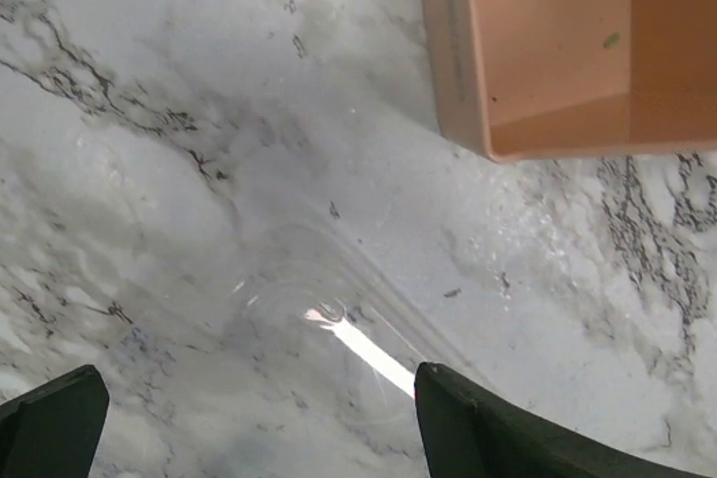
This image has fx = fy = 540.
Suppose the picture is spun 180°: on which side of the marble located at (68, 144) does the lid located at (247, 355) land, left or right?
[1] left
[2] right
Answer:
1
With a barrier placed midway between the lid located at (247, 355) and the marble located at (68, 144), which side of it in the image, right or left, would the arm reach to grab the marble located at (68, 144)?
[1] right
[2] left
Answer:
2
